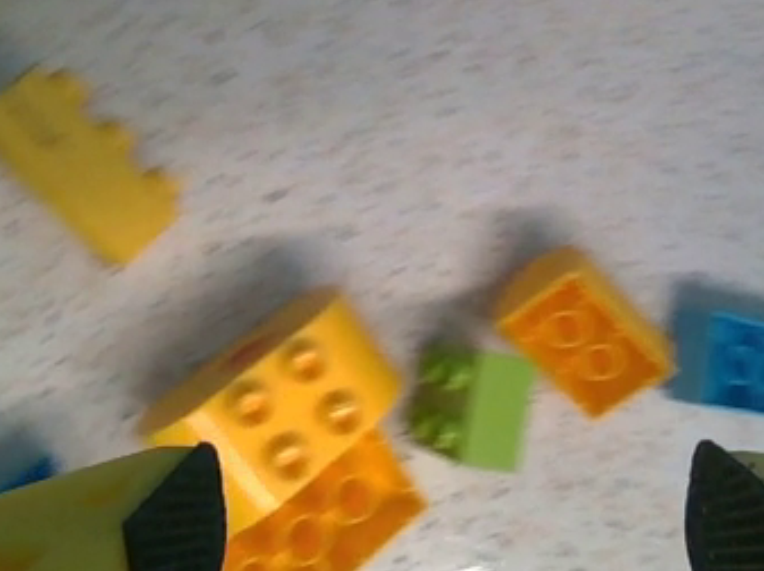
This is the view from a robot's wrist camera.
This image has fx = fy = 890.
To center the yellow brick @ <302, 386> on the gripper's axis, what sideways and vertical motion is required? 3.8 cm to the left and 7.0 cm down
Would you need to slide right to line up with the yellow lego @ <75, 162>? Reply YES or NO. NO
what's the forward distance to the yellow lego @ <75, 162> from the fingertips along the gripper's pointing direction 11.2 cm
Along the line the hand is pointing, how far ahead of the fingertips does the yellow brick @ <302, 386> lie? 9.8 cm
